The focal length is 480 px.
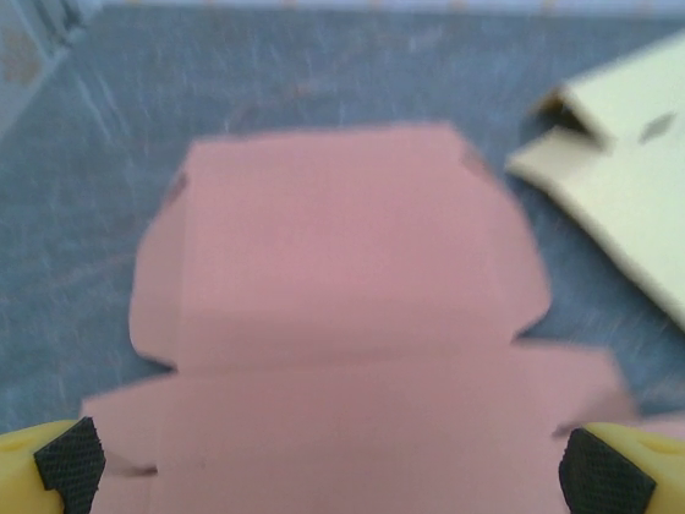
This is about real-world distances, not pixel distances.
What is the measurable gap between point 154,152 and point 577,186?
0.807ft

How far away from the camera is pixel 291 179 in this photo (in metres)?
0.268

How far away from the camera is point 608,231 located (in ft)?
0.761

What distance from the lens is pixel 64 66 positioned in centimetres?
35.8

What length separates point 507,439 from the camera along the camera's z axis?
182 millimetres

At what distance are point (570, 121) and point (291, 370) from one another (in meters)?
0.225

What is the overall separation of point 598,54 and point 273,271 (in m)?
0.289

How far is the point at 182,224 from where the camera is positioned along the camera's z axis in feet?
0.831

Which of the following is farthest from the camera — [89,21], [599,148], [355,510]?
[89,21]

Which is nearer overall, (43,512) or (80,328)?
(43,512)

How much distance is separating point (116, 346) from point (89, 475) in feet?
0.477

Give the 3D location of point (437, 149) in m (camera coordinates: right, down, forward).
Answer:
(0.054, -0.061, 0.278)

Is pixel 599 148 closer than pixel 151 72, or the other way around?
pixel 599 148

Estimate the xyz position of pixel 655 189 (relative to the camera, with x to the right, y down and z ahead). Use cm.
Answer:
(15.9, -3.5, 25.0)

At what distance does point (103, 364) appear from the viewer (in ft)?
0.712

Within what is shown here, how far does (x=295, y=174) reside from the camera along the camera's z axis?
0.271 metres

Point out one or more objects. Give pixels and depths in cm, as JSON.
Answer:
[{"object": "pink paper box blank", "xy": [345, 339], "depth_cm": 21.3}]

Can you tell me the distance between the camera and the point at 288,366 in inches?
8.10
